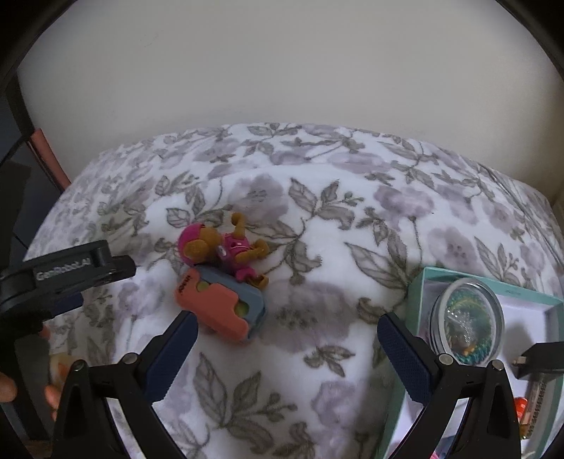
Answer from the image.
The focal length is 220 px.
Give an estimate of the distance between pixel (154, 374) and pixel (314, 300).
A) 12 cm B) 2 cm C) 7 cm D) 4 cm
A)
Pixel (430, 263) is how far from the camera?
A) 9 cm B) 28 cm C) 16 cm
C)
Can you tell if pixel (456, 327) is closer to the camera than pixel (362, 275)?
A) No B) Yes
B)
